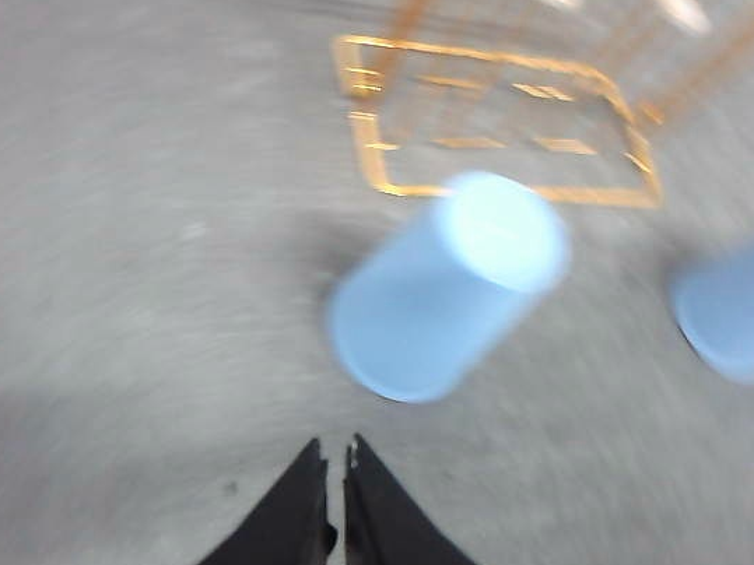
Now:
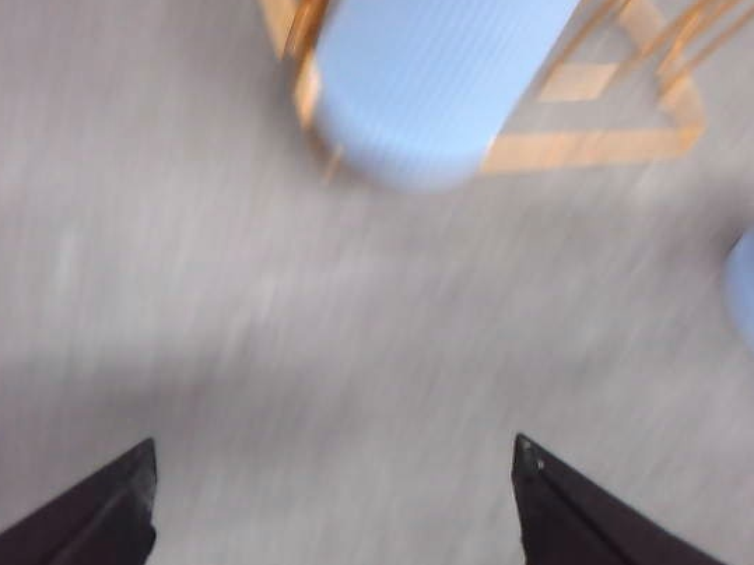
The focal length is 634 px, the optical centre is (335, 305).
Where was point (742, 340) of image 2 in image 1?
[686, 346]
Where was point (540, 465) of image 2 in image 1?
on the gripper
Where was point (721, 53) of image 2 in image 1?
[675, 136]
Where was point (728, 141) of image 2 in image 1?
[678, 201]
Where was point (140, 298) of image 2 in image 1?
[237, 265]
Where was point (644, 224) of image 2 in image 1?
[610, 254]
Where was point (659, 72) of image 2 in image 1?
[625, 145]
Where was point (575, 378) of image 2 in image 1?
[554, 357]
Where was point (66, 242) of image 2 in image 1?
[188, 222]
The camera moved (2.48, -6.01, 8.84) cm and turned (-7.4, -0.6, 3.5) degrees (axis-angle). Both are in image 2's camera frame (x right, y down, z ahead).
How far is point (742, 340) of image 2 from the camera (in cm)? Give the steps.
Same point in image 1: (686, 346)
Lens distortion: small
Without the rotation = (686, 346) rotated by (7.4, 0.6, -3.5) degrees = (695, 242)
Parallax in y = 242 - 340 = -98 px
Pixels from centre = 242 - 305 = -63 px
Depth = (focal length * move down - pixels from centre * move ahead) / parallax = (634 * (-6.01) - (-63) * 8.84) / (-98) = (-3810.34 - (-556.92)) / (-98) = -3253.42 / (-98) = 33.2 cm
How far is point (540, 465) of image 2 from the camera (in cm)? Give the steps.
Same point in image 1: it moves with the camera, so can't triangulate
Depth ≈ 11.3 cm
